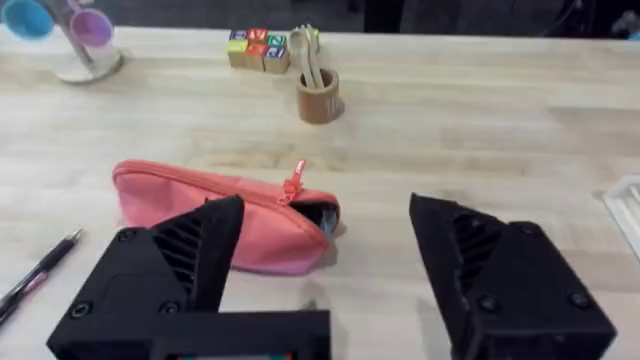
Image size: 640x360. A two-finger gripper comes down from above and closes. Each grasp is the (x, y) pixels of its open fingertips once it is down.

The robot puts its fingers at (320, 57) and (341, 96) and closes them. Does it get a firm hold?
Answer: Yes

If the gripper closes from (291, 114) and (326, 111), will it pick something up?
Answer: No

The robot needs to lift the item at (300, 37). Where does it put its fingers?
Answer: [[290, 91], [345, 84]]

